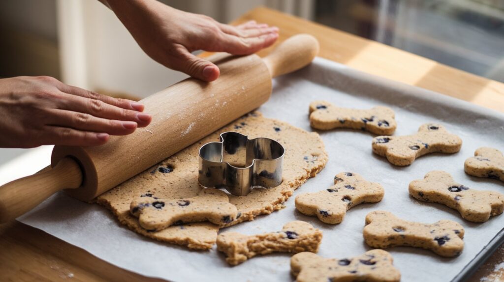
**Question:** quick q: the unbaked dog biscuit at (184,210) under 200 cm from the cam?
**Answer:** yes

